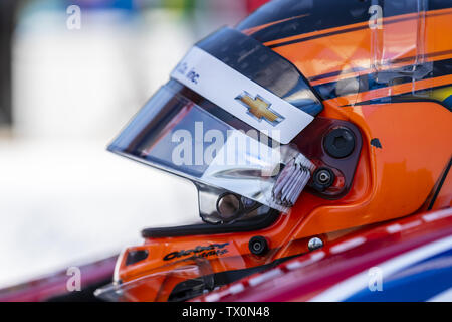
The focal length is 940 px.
### will need to grip the visor pivot screw at pixel (340, 143), how wide is it
2.4 cm.

### Find the distance between the black rubber trim at pixel (213, 227) and the camera.
75.8 cm.

